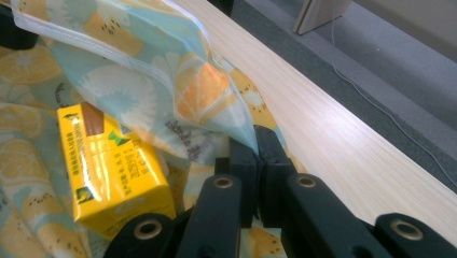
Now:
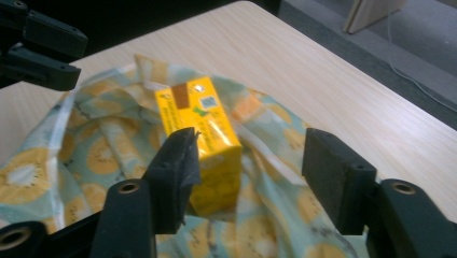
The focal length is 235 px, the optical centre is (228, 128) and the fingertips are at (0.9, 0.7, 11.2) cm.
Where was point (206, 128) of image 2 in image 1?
[122, 161]
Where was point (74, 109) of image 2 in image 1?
out of view
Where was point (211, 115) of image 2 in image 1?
[131, 143]
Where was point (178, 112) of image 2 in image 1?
[87, 139]
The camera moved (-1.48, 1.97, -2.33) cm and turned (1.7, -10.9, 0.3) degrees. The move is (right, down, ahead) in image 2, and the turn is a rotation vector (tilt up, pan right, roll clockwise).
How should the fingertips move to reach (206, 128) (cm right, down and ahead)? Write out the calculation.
Match in image 1: (122, 161)
Lens distortion: small
Without the rotation = (122, 161) rotated by (-1.7, 10.9, -0.3) degrees = (172, 166)
Shift in y = 166 − 128 = 38 px
Pixels from centre = 166 − 128 = 38 px
Depth = (focal length × move down − pixels from centre × move ahead) ÷ shift = (235 × 1.97 − 38 × (-2.33)) ÷ 38 = (462.95 − (-88.54)) ÷ 38 = 551.49 ÷ 38 = 14.5 cm
Right of the camera = (x − centre x) × depth ÷ focal length = (206 − 228) × 14.5 ÷ 235 = -1.4 cm
Down from the camera = (y − centre y) × depth ÷ focal length = (128 − 128) × 14.5 ÷ 235 = 0.0 cm
From the fingertips = (right, down, depth) − fingertips = (-1.4, 0.0, 14.5) − (0.9, 0.7, 11.2) = (-2.3, -0.7, 3.3) cm
If I closed now, would that point be between the fingertips? no
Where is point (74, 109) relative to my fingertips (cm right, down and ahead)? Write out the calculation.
Match in image 1: out of view, so can't triangulate
Estimated depth ≈ 24.1 cm
Right of the camera ≈ -15.9 cm
Down from the camera ≈ -2.1 cm
From the fingertips = (right, down, depth) − fingertips = (-15.9, -2.1, 24.1) − (0.9, 0.7, 11.2) = (-16.8, -2.8, 12.9) cm
If I closed now, would that point be between the fingertips? no
